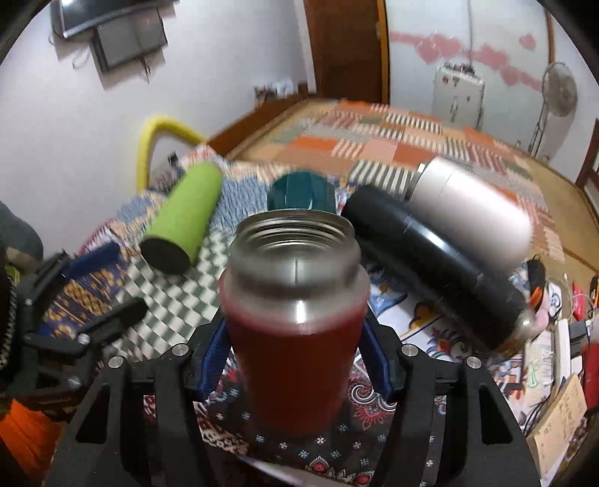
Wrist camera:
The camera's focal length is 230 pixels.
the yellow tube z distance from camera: 96.4cm
